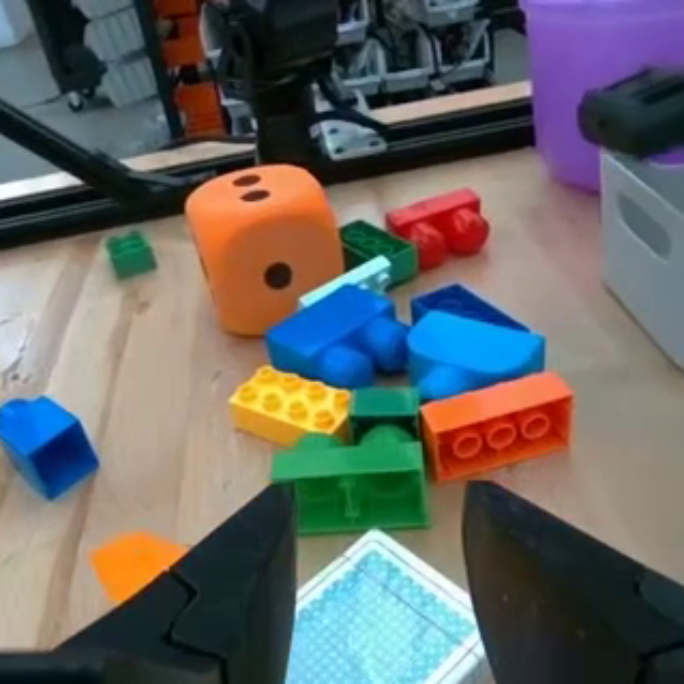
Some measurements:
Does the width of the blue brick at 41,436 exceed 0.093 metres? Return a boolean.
False
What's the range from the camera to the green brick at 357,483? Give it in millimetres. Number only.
286
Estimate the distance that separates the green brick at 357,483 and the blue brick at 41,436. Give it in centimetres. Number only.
16
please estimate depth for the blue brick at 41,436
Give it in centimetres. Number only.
34
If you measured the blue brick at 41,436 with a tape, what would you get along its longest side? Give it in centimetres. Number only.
5
